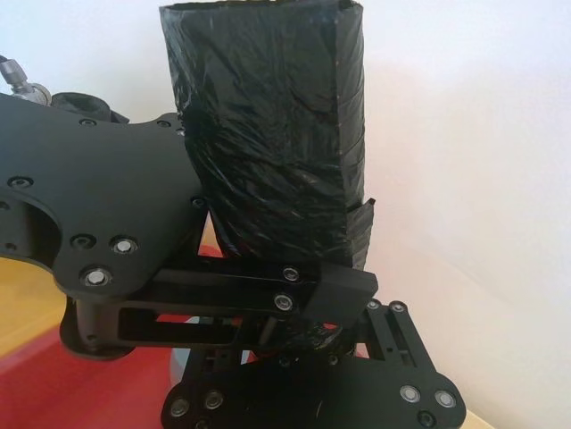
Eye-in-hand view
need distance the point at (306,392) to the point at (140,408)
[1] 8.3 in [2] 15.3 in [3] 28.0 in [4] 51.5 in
1
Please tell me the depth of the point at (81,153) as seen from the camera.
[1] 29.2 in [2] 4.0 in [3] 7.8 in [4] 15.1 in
2
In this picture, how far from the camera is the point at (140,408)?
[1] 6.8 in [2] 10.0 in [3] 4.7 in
2
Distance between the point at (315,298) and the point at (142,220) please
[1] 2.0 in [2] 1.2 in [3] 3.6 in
1
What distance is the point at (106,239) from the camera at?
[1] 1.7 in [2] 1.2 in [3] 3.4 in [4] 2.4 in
3
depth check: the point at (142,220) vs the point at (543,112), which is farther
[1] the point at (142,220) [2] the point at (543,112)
2
